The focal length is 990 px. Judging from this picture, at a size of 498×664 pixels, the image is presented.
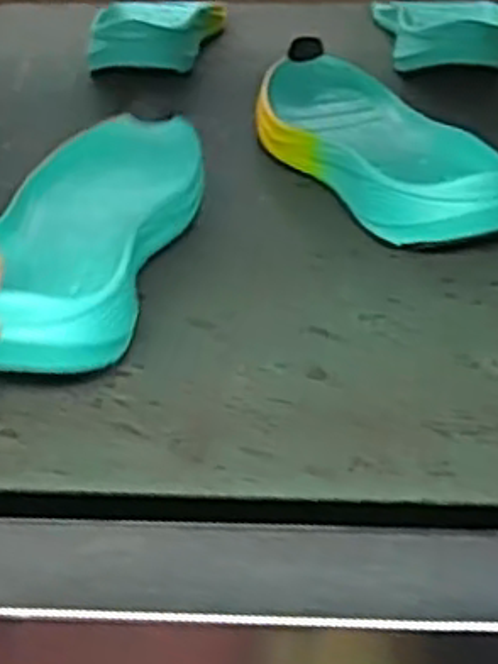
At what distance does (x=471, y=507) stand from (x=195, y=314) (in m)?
0.153

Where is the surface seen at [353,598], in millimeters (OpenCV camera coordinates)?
(31, 81, 312)

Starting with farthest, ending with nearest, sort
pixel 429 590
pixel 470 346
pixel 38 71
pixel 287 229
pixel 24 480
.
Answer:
pixel 38 71 > pixel 287 229 > pixel 470 346 > pixel 24 480 > pixel 429 590

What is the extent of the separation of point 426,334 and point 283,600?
177mm

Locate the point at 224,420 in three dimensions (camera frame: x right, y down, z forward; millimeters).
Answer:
(-10, 35, 392)

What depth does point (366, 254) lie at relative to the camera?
0.506 metres

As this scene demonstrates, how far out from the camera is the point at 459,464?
381mm

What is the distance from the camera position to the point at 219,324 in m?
0.450

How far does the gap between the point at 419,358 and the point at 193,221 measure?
0.147 metres

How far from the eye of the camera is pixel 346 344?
44.3 centimetres

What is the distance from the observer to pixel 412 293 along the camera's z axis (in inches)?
18.95

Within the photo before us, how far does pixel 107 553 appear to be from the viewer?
324 millimetres

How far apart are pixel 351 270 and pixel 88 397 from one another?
160 mm

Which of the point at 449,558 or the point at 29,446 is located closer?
the point at 449,558

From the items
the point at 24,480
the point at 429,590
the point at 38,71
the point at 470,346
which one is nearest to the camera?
the point at 429,590

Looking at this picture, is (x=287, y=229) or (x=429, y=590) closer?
(x=429, y=590)

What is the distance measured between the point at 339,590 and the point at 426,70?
50.6 centimetres

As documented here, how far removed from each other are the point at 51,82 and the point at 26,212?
25.7cm

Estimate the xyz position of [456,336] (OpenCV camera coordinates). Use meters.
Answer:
(0.089, 0.001, 0.453)

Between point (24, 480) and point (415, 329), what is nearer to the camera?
point (24, 480)

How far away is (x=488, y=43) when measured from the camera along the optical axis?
69.2cm

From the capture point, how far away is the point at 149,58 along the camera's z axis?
0.666 meters

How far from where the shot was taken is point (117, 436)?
1.246 ft
